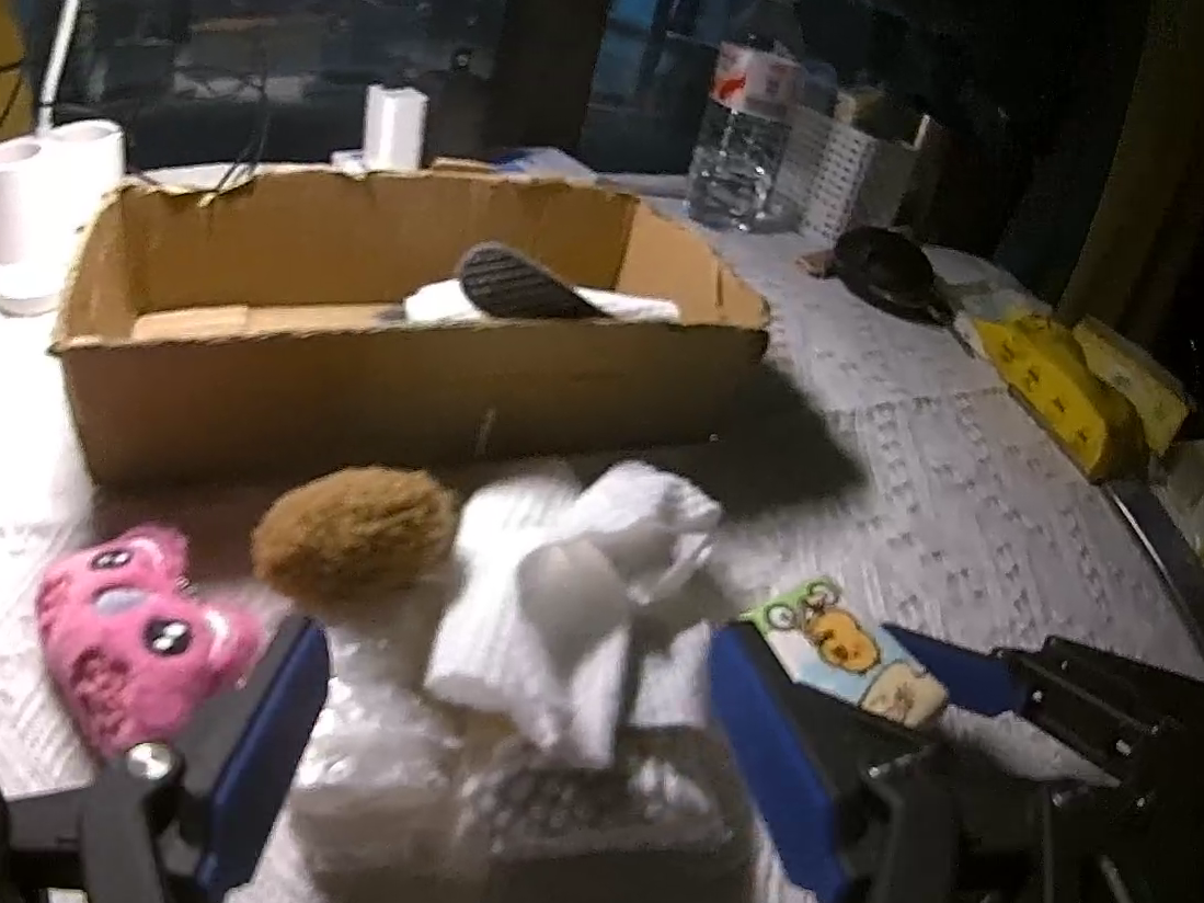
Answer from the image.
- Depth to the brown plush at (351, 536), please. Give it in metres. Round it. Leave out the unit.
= 0.15
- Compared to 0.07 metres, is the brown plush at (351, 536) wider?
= no
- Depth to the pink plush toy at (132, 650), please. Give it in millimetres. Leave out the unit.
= 133
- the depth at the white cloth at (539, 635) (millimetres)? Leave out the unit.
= 149
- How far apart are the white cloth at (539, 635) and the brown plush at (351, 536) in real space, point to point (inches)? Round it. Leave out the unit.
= 2
